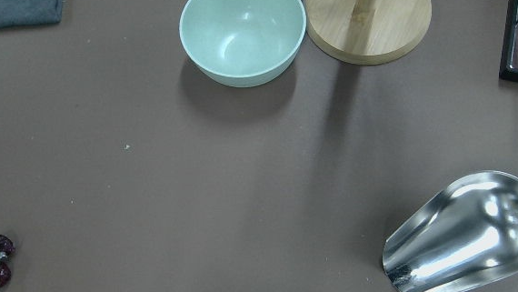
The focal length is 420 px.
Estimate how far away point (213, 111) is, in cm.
48.1
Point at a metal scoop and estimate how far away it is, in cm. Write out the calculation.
Pixel: (465, 238)
Opposite edges: (456, 181), (491, 283)
Apparent size = sqrt((491 - 456)^2 + (283 - 181)^2) = 108 px
Physical size: about 9.9 cm
Depth = focal length * physical size / apparent size = 420 * 9.9 / 108 = 38.5 cm
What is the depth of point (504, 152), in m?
0.44
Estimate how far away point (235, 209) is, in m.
0.44
